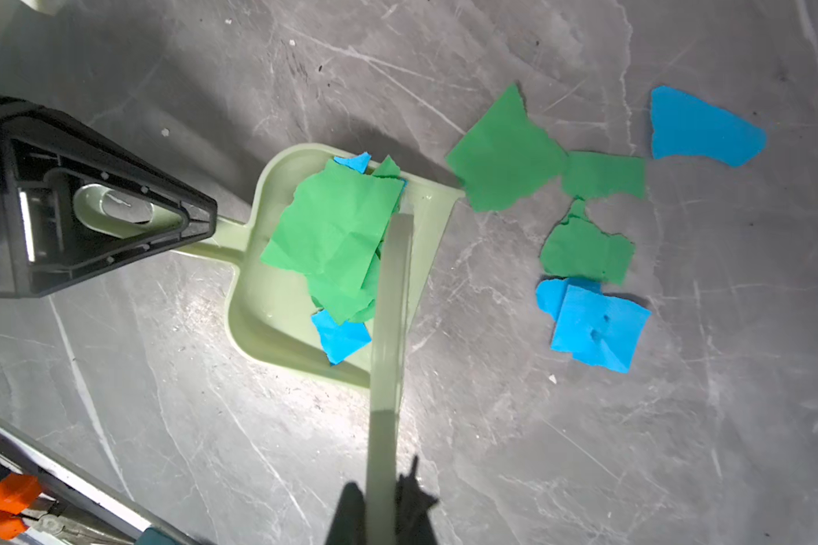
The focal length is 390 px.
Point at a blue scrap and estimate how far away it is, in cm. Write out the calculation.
Pixel: (697, 128)
Edge pixels: (651, 121), (765, 133)
Apparent size = √((765 - 651)² + (133 - 121)²) = 115 px
Physical size ≈ 6.8 cm
Distance = focal length · physical size / apparent size = 390 · 6.8 / 115 = 23.1 cm
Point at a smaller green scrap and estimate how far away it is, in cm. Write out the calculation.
Pixel: (597, 173)
Edge pixels: (562, 175), (644, 175)
Apparent size = 644 - 562 = 82 px
Physical size ≈ 4.8 cm
Distance = focal length · physical size / apparent size = 390 · 4.8 / 82 = 22.8 cm
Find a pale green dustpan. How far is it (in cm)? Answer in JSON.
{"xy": [269, 306], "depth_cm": 24.0}
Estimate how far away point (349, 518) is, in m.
0.08
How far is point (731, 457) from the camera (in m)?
0.26
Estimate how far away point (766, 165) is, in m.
0.23
